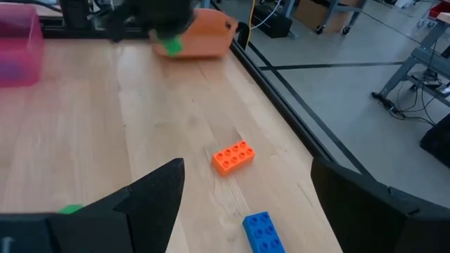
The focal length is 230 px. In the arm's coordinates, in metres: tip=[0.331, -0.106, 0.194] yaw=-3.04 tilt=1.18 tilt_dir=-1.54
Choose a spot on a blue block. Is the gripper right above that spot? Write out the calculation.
Blue block: pixel (264, 239)
Spot straight below the gripper: below the image
Error right in the image ≈ 0.068 m
Error up in the image ≈ 0.035 m
Image right, in the arm's axes = (cos(yaw), sin(yaw)) = (cos(-3.04), sin(-3.04)) = (-0.995, -0.101)
Image up, in the arm's axes = (-sin(yaw), cos(yaw)) = (0.101, -0.995)
Move = error right * image right + error up * image up = 0.068 * (-0.995, -0.101) + 0.035 * (0.101, -0.995) = (-0.064, -0.042) m
Goal = tip + move = (0.331, -0.106) + (-0.064, -0.042) = (0.267, -0.148) m
Distance to move = sqrt((-0.064)^2 + (-0.042)^2) = 0.077 m
Lined up (within 0.02 m)? 0.077 >= 0.02, so no
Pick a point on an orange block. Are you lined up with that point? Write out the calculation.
Orange block: pixel (236, 155)
Spot straight below the gripper: below the image
Error right in the image ≈ 0.037 m
Error up in the image ≈ 0.155 m
Image right, in the arm's axes = (cos(yaw), sin(yaw)) = (cos(-3.04), sin(-3.04)) = (-0.995, -0.101)
Image up, in the arm's axes = (-sin(yaw), cos(yaw)) = (0.101, -0.995)
Move = error right * image right + error up * image up = 0.037 * (-0.995, -0.101) + 0.155 * (0.101, -0.995) = (-0.021, -0.158) m
Goal = tip + move = (0.331, -0.106) + (-0.021, -0.158) = (0.310, -0.264) m
Distance to move = sqrt((-0.021)^2 + (-0.158)^2) = 0.159 m
Lined up (within 0.02 m)? 0.159 >= 0.02, so no
